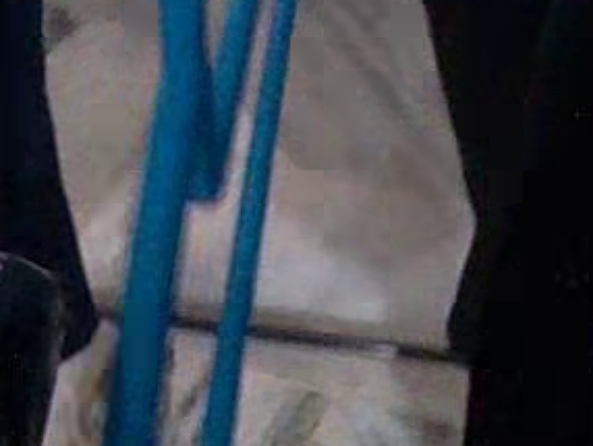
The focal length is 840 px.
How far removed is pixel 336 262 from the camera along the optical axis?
96.2cm

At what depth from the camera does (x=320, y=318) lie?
3.021 ft

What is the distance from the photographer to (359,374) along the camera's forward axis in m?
0.879

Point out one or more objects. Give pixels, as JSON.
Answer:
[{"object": "blue hanger", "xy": [214, 189]}]

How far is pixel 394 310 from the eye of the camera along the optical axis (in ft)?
3.073

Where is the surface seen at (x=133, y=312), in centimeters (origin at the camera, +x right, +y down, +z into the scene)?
(-2.0, 1.1, 9.9)

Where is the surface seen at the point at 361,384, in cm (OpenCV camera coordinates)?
(6.7, 17.0, 87.4)

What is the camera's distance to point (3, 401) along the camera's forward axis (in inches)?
3.02

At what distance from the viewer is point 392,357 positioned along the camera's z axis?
0.892 m

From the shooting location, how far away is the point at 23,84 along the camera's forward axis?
312 millimetres

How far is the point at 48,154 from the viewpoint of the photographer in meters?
0.348
